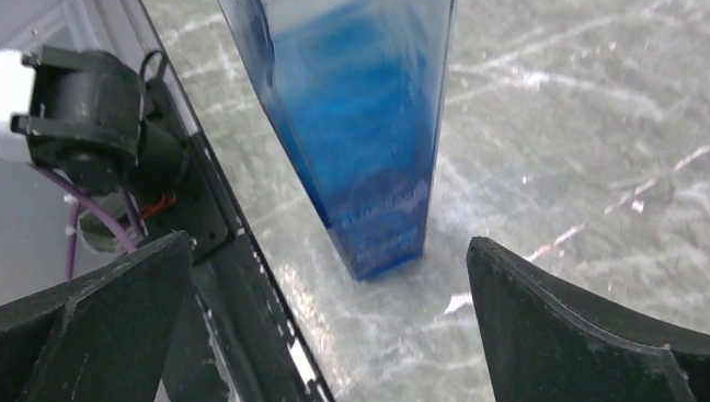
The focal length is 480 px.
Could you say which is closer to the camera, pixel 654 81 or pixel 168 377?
pixel 654 81

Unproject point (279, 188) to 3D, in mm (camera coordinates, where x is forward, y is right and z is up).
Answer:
(410, -65, 11)

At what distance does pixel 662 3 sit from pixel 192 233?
422 mm

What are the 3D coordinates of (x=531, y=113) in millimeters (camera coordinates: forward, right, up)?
(367, 136, 68)

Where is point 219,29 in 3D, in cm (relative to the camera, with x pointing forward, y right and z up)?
(47.9, -13.9, 17.7)

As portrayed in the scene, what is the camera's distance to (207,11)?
19.31 inches

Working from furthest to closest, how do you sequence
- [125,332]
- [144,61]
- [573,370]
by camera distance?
[144,61], [125,332], [573,370]

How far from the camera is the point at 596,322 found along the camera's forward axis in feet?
0.270

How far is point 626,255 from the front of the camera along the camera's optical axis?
323 mm

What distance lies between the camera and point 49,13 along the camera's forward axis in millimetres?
555

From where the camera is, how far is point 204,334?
1.270 ft

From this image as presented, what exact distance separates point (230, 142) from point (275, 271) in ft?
0.429

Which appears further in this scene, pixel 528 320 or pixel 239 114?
pixel 239 114

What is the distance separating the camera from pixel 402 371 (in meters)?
0.343

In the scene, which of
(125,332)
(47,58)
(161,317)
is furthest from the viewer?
(47,58)

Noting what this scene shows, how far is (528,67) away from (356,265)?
0.688 feet

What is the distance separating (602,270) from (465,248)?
0.092 meters

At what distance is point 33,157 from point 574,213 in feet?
1.230

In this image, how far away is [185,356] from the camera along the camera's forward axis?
1.268 ft

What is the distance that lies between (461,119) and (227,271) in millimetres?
230

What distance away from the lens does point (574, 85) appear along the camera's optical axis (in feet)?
1.194

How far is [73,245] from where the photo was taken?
1.460ft

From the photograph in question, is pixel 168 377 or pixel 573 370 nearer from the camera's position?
pixel 573 370
